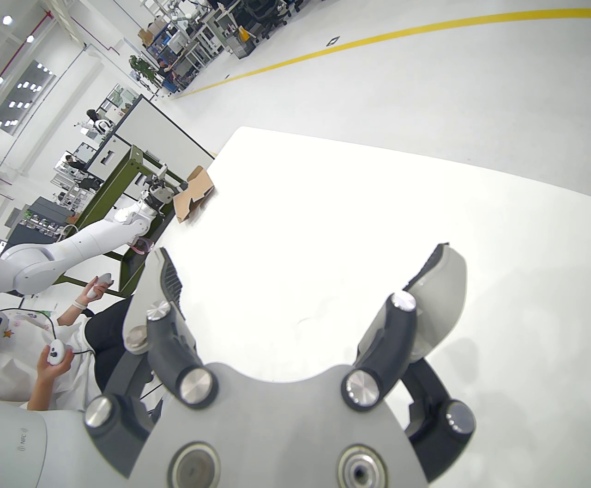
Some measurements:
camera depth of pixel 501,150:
0.811 meters
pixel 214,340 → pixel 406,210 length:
0.401 meters
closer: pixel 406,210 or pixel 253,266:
pixel 406,210
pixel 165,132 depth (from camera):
1.548 meters
